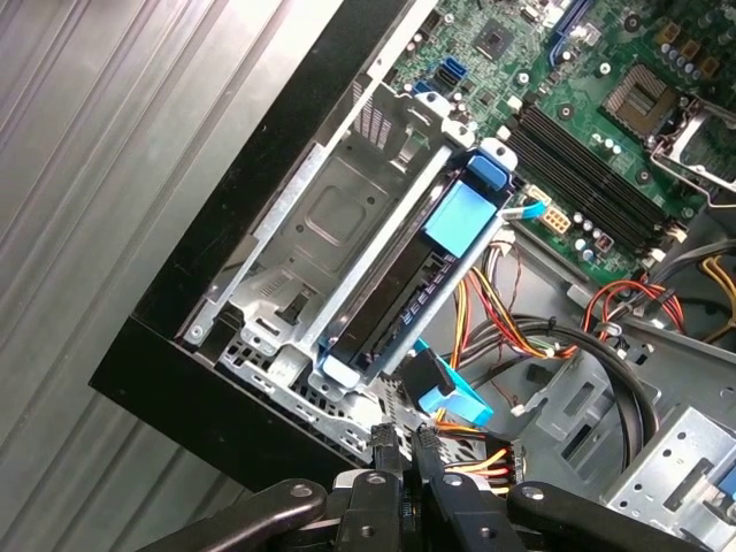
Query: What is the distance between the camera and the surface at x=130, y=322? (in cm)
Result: The surface at x=130, y=322 sits about 17.8 cm away.
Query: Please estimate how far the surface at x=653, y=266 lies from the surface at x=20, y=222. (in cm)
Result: It comes to 48.8 cm.
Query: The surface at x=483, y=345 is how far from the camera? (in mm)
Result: Depth: 301 mm.
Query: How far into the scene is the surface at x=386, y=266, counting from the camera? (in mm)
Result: Maybe 201 mm.
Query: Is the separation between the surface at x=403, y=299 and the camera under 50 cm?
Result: Yep
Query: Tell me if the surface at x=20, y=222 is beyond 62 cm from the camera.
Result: Nope
